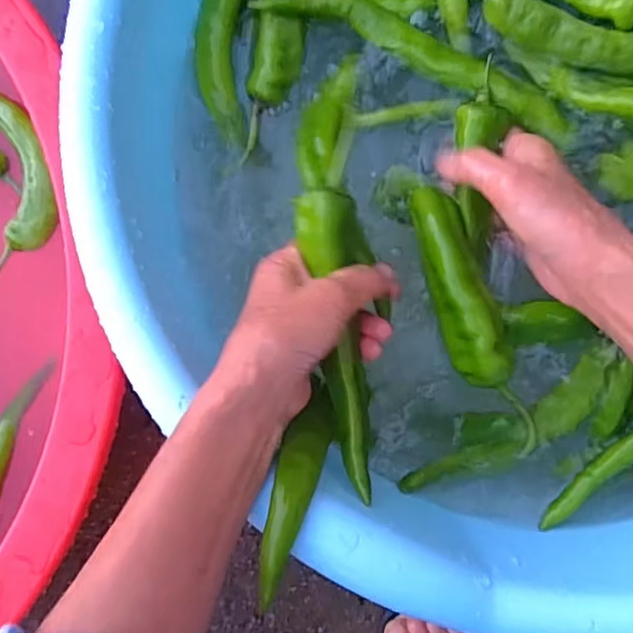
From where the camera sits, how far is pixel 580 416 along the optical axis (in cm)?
38.7

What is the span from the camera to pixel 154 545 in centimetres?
25.5

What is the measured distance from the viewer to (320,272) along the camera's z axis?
1.138 ft

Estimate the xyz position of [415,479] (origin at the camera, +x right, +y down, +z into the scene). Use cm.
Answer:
(6.4, 10.6, 38.8)

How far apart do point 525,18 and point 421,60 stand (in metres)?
0.064

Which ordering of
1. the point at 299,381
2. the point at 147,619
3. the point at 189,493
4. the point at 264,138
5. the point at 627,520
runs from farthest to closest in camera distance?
1. the point at 264,138
2. the point at 627,520
3. the point at 299,381
4. the point at 189,493
5. the point at 147,619

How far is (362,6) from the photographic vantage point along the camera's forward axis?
1.264ft

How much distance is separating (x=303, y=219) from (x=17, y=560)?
0.977 ft

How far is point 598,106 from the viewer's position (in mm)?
371

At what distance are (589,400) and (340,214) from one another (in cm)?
19.9

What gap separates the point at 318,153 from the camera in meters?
0.387

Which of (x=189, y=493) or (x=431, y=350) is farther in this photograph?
(x=431, y=350)

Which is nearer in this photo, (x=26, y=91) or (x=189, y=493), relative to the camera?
(x=189, y=493)

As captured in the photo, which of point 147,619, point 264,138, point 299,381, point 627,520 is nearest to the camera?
point 147,619

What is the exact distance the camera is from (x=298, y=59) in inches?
15.84

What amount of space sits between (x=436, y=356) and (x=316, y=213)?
12.9 cm

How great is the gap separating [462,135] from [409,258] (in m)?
0.083

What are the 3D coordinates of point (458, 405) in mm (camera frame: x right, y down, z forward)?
(93, 59, 397)

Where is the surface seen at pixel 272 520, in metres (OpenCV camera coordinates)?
(-0.022, 0.101, 0.298)

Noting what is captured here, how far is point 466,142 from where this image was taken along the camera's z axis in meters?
0.373

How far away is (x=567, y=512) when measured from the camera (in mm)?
374

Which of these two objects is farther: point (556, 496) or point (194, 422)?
point (556, 496)

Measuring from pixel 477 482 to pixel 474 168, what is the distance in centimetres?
20.0
